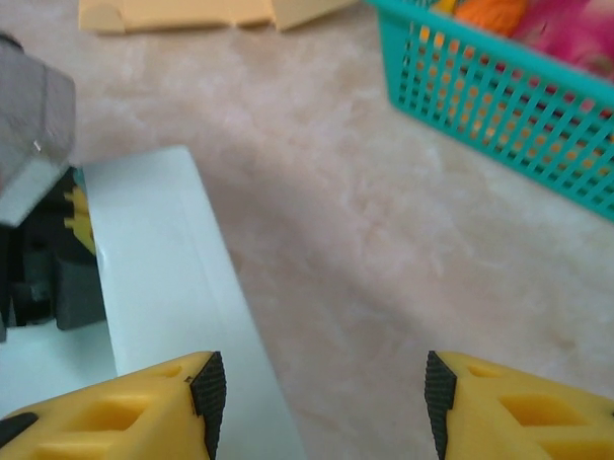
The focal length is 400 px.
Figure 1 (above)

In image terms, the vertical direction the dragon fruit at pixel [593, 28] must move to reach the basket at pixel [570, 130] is down.
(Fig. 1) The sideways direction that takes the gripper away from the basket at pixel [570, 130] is left.
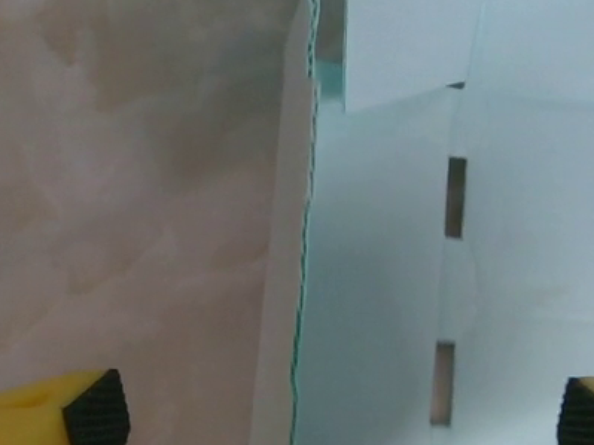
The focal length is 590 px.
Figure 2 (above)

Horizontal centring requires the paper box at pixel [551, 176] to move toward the left.
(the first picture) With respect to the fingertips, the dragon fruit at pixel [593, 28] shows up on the right side of the frame.
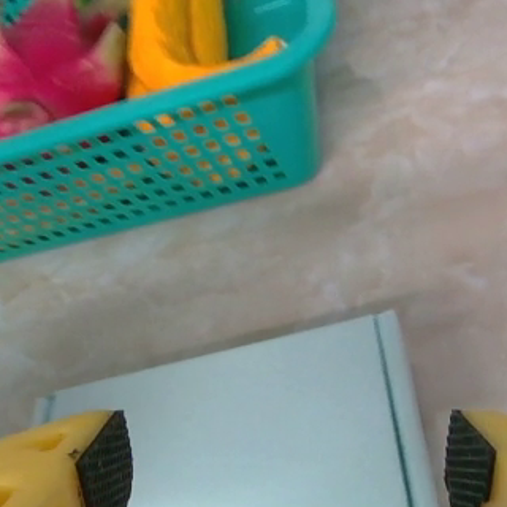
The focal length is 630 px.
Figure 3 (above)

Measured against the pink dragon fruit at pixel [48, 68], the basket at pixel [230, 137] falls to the right in the image.
